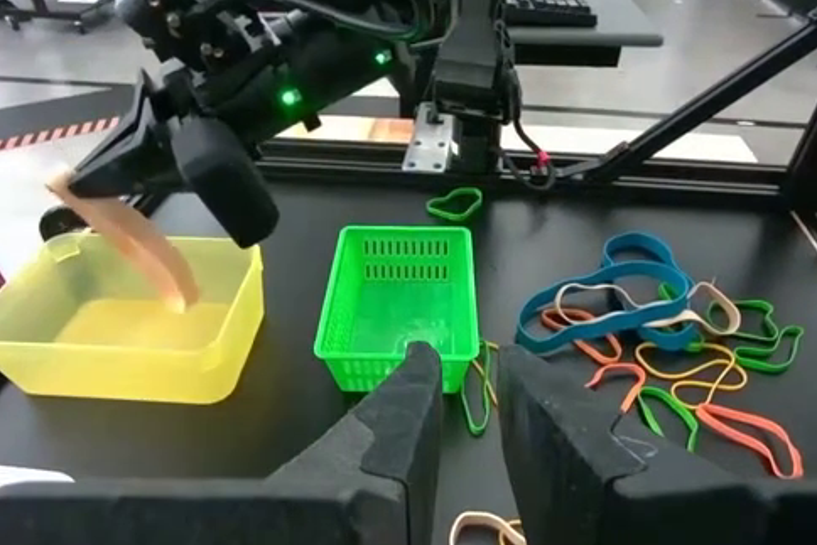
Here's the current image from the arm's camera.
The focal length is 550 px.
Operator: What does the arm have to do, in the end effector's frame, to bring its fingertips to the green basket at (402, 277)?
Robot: 2.8 centimetres to the left / 12.1 centimetres down / 37.4 centimetres forward
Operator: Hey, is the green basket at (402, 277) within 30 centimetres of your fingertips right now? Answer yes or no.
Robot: no
